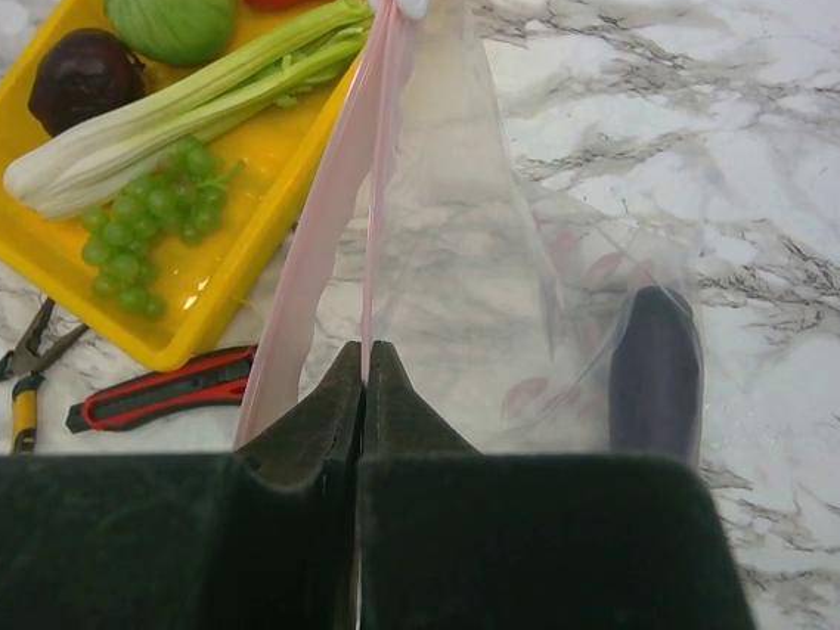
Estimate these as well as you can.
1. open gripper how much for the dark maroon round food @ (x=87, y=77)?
approx. 8.0 cm
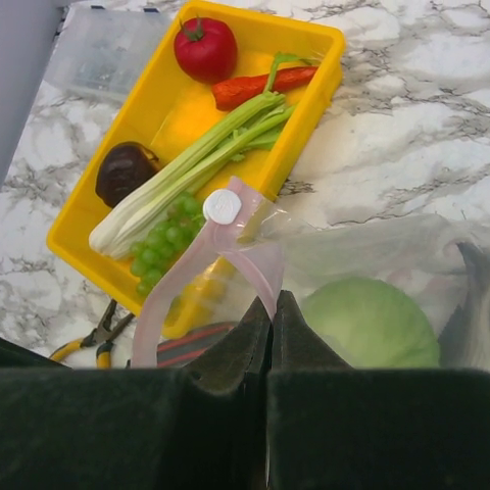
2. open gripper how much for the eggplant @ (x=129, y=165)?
approx. 5.5 cm
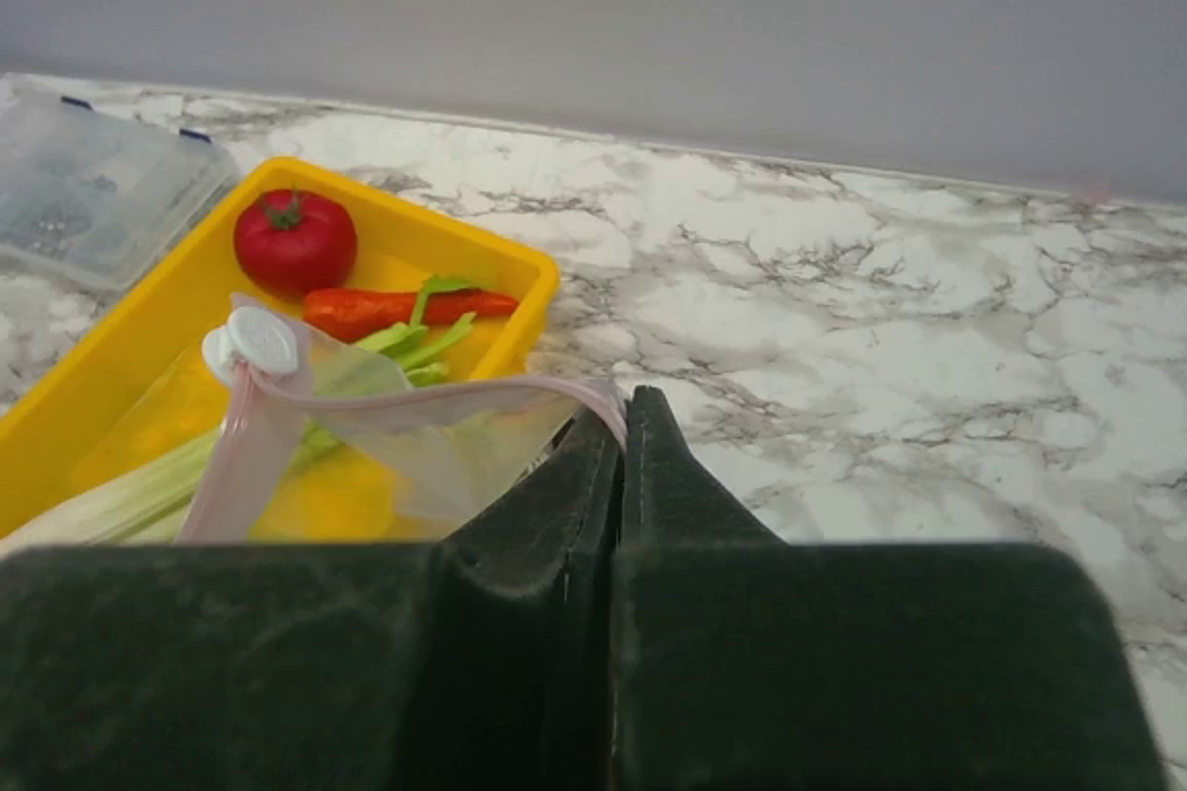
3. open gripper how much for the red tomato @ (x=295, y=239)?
approx. 7.9 cm
